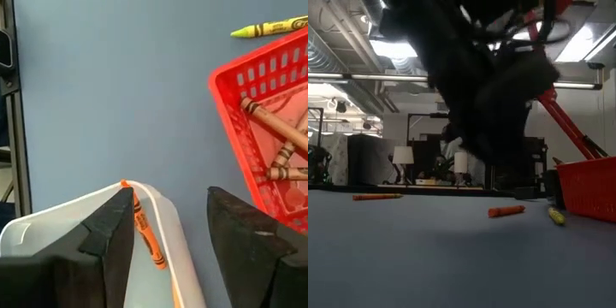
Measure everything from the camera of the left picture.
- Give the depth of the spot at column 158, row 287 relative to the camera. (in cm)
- The depth is 22.3cm.
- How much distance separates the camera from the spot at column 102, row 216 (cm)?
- It's about 7.6cm away.
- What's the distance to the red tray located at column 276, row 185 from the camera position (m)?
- Depth: 0.200m.
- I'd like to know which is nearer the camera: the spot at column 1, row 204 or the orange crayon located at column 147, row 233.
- The orange crayon located at column 147, row 233 is nearer.
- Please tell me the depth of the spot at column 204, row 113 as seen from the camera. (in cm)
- About 23.0cm.
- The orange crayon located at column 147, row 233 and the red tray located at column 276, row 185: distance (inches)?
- 3.8in or so.
